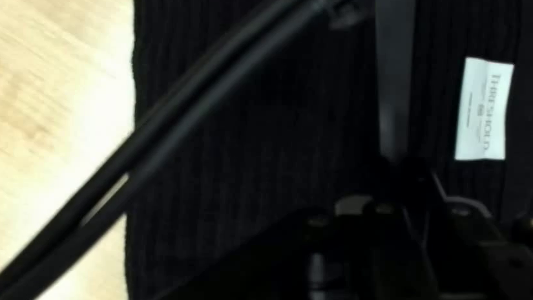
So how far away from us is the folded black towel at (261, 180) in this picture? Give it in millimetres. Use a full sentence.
From the viewpoint of this photo, the folded black towel at (261, 180) is 185 millimetres away.
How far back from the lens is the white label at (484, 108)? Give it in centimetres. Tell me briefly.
The depth of the white label at (484, 108) is 18.8 centimetres.
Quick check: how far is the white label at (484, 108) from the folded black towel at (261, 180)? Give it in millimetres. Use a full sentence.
The distance of the white label at (484, 108) from the folded black towel at (261, 180) is about 93 millimetres.
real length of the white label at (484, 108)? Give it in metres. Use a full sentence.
The real-world length of the white label at (484, 108) comes to approximately 0.039 metres.
